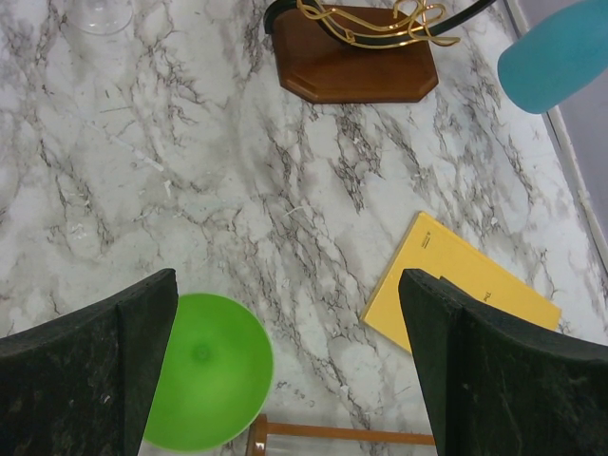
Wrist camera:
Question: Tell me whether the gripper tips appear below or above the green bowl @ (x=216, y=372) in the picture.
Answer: above

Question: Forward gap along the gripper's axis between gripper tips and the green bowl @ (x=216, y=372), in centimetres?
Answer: 1.7

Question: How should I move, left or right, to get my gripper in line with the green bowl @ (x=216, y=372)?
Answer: left

